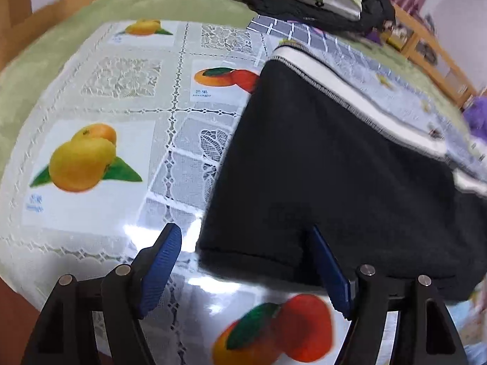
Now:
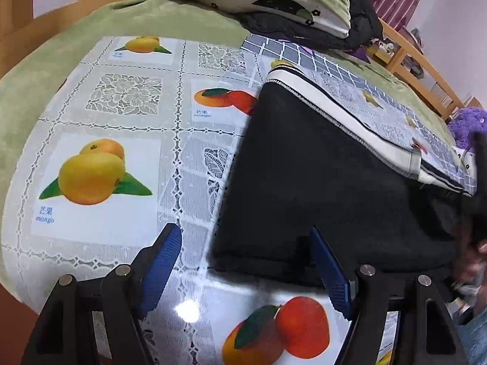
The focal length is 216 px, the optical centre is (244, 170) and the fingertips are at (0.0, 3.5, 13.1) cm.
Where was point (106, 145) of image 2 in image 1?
[99, 129]
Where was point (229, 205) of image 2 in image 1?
[223, 191]
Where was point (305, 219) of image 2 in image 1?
[305, 210]
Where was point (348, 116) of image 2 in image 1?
[358, 97]
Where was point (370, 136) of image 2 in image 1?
[384, 118]
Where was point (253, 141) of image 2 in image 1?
[251, 122]
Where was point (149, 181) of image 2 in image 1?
[139, 166]
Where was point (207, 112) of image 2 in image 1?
[207, 92]
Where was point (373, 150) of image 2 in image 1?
[385, 134]
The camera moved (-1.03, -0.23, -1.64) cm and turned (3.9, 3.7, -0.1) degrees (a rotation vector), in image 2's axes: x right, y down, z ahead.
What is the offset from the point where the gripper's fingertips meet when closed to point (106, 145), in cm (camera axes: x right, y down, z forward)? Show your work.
In image 1: (99, 129)
Lens distortion: too large to triangulate
Estimated depth ≈ 14.8 cm
Right of the camera ≈ -11.2 cm
Down from the camera ≈ -2.0 cm
Offset = (right, down, depth) - fingertips = (-11.2, -2.0, 14.8) - (0.0, 3.5, 13.1) = (-11.2, -5.5, 1.7) cm
If I closed now, would that point be between the fingertips? no
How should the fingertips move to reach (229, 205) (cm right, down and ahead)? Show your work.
In image 1: (223, 191)
Lens distortion: small
With the camera's turn undone = (223, 191) rotated by (-3.9, -3.7, 0.1) degrees = (208, 206)
Shift in x = 208 - 229 = -21 px
Pixels from centre = 208 - 244 = -36 px
Depth = (focal length * move right - pixels from centre * move ahead) / shift = (216 * (-1.03) - (-36) * (-1.64)) / (-21) = (-222.48 - 59.04) / (-21) = -281.52 / (-21) = 13.4 cm
Right of the camera = (x - centre x) * depth / focal length = (229 - 244) * 13.4 / 216 = -0.9 cm
Down from the camera = (y - centre y) * depth / focal length = (205 - 170) * 13.4 / 216 = 2.2 cm
Offset = (right, down, depth) - fingertips = (-0.9, 2.2, 13.4) - (0.0, 3.5, 13.1) = (-0.9, -1.3, 0.3) cm
If I closed now, would that point be between the fingertips? maybe
